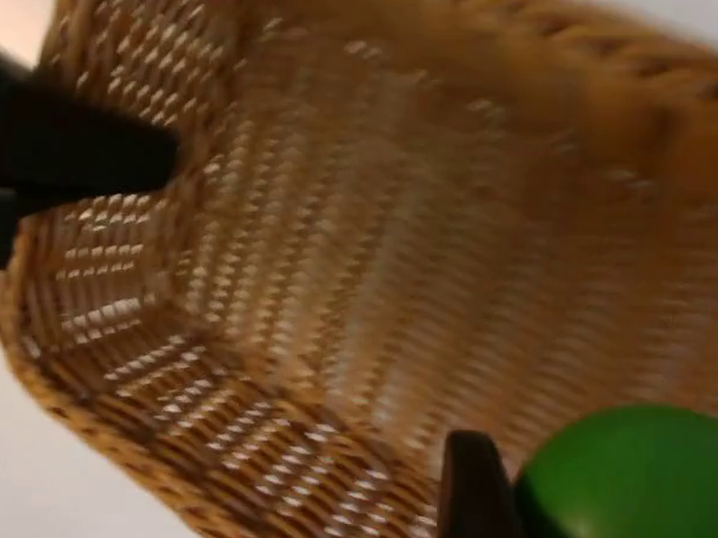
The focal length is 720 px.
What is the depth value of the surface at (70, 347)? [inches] 11.3
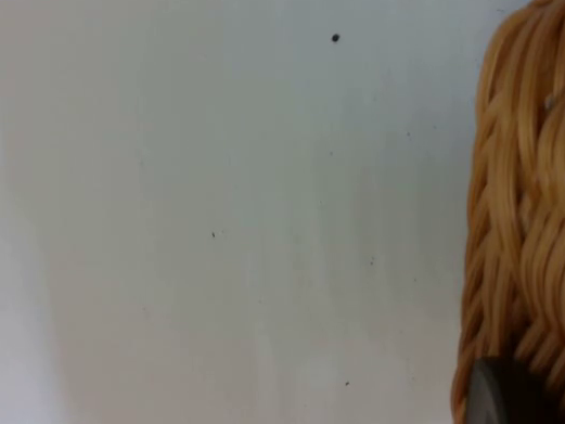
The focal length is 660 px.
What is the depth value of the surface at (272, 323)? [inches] 8.4
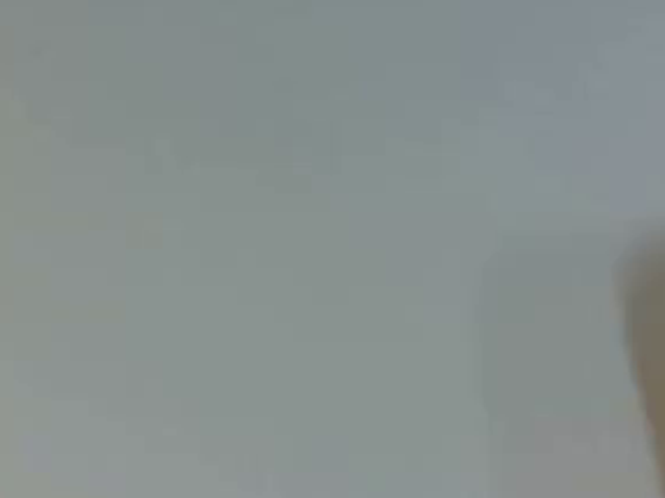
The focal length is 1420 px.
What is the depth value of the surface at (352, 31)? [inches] 25.6
